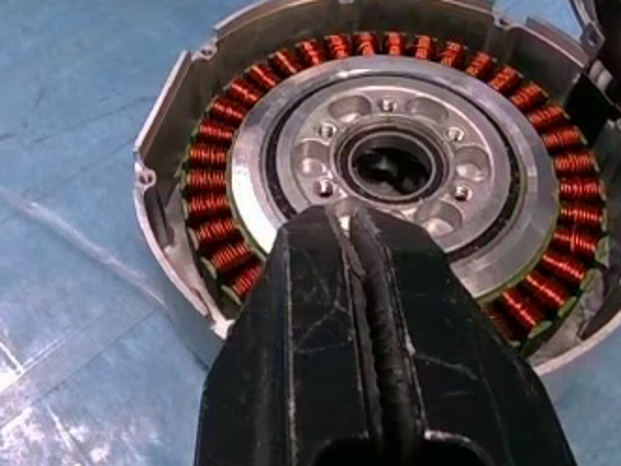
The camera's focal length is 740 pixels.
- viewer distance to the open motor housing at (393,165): 14.9cm.
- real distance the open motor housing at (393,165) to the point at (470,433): 9.1cm.
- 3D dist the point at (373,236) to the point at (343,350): 2.0cm.
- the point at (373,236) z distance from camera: 8.6cm.
